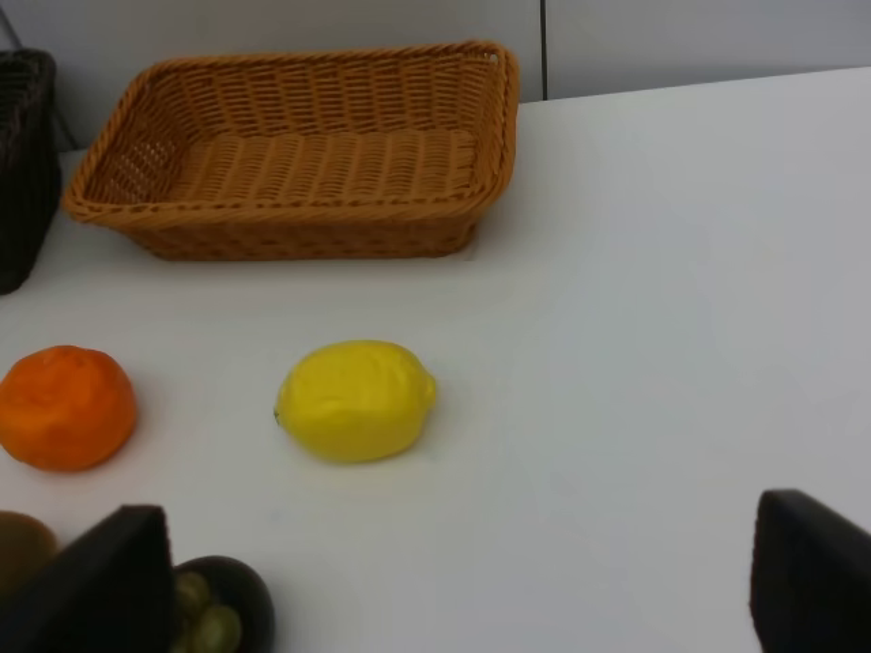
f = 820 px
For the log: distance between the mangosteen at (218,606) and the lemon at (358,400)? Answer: That's roughly 119 millimeters.
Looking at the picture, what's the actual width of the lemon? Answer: Around 85 millimeters, I'd say.
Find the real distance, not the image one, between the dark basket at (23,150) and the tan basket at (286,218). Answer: I get 214 millimeters.
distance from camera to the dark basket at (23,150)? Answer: That's 572 millimeters.
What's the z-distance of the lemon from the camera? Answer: Depth: 421 millimeters.
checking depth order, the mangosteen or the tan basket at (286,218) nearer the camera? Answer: Pretty sure it's the mangosteen.
